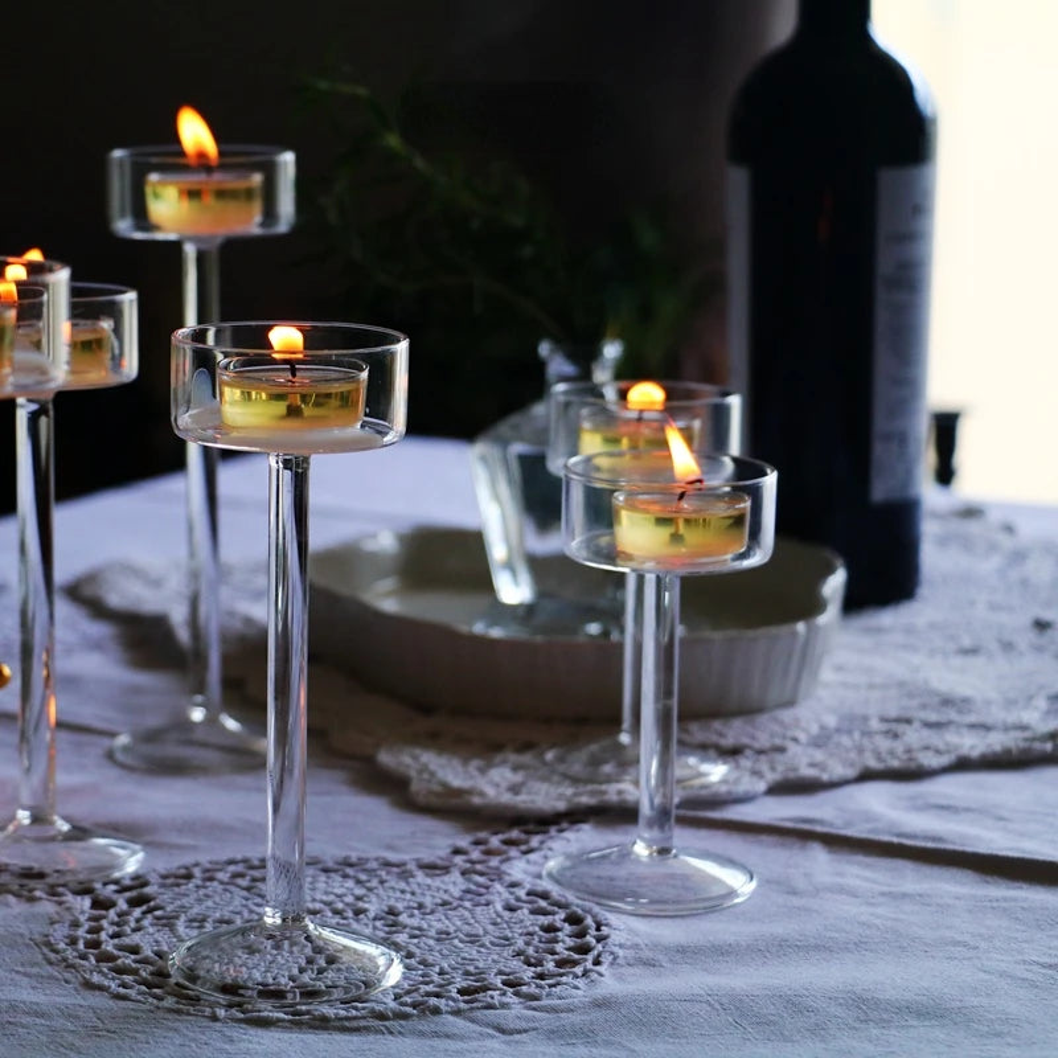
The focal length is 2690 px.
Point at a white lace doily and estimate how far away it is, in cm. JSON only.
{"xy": [380, 899], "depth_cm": 75.7}
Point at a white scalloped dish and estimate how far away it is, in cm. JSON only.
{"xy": [564, 677], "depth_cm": 88.7}
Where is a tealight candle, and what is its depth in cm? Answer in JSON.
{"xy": [288, 394], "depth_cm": 68.4}
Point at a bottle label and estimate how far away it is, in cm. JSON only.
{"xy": [899, 329], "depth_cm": 102.1}
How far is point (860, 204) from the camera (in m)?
1.01
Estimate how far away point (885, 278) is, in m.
1.02
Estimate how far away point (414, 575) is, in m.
1.03
